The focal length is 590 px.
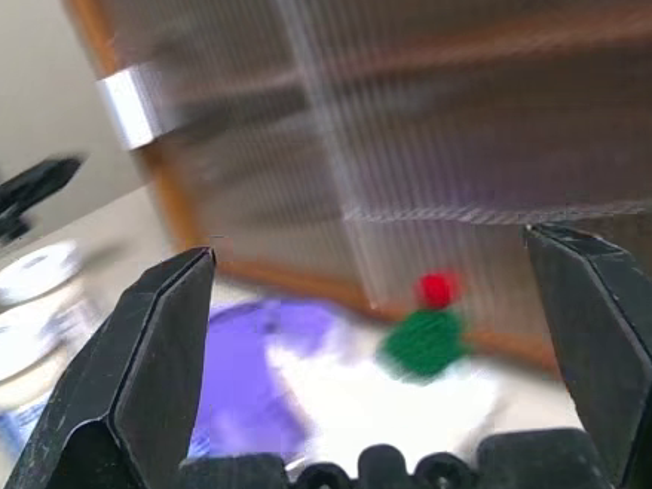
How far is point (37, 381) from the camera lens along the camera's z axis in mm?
296

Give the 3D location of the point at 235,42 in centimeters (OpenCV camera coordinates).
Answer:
(-5.4, -12.0, 33.8)

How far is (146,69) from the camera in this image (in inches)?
16.59

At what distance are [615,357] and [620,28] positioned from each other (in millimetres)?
171

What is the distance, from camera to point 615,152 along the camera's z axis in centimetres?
22.5

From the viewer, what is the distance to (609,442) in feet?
0.258

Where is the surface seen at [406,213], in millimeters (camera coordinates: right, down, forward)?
(42, -17, 310)

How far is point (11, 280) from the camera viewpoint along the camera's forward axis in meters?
0.403

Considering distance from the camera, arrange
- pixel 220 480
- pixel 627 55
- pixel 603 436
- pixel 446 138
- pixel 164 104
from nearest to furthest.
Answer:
pixel 220 480 < pixel 603 436 < pixel 627 55 < pixel 446 138 < pixel 164 104

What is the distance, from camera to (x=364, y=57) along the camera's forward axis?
0.933 feet

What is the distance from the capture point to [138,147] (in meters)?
0.465

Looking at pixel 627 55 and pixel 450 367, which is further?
pixel 450 367

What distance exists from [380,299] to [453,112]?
125mm

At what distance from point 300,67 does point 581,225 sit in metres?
0.163

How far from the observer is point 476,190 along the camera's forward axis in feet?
0.908

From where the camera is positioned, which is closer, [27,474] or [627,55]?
[27,474]

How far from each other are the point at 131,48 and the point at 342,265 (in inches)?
9.15

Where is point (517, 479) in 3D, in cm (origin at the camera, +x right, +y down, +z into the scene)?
(1.9, 2.3, 5.9)

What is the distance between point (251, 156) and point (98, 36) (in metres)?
0.180

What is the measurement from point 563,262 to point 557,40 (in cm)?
16.0

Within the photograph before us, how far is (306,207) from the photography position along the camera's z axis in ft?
1.182

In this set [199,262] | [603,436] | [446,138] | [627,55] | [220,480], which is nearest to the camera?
[220,480]

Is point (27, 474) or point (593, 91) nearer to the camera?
point (27, 474)
